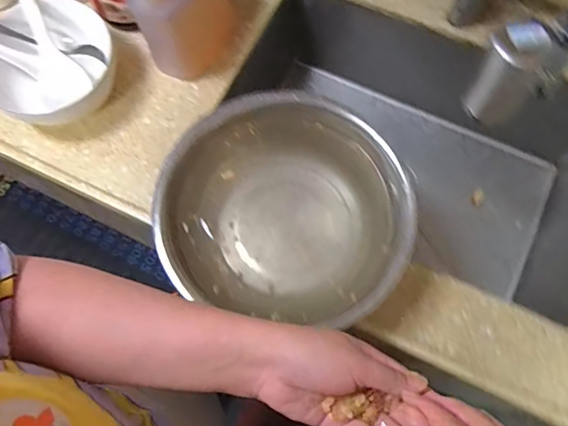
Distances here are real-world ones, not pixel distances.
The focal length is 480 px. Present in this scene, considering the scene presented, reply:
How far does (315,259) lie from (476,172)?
448mm

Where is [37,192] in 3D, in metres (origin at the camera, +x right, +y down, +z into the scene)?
(-0.788, -0.065, 1.527)

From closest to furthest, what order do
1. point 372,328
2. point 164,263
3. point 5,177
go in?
point 164,263 → point 372,328 → point 5,177

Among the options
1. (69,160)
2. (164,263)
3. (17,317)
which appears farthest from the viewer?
(69,160)

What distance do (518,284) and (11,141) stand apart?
33.30 inches

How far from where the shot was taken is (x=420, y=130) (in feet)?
3.05

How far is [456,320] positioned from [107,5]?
646mm

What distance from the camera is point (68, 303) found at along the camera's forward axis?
14.42 inches

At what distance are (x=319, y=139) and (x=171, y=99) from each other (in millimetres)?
246

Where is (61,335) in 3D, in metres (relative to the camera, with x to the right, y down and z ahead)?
(-0.164, 0.091, 0.353)

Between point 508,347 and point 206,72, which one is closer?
point 508,347

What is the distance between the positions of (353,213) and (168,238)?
233mm

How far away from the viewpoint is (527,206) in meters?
0.85

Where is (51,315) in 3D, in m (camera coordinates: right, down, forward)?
(-0.174, 0.077, 0.358)

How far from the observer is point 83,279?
1.261 ft

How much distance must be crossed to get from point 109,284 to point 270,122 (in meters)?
0.31

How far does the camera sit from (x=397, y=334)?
0.61m

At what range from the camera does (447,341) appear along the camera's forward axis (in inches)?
23.24

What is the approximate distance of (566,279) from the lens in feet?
2.58

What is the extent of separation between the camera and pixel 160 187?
55.1 centimetres

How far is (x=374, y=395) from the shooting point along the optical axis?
38.2 centimetres

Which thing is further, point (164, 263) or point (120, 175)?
point (120, 175)
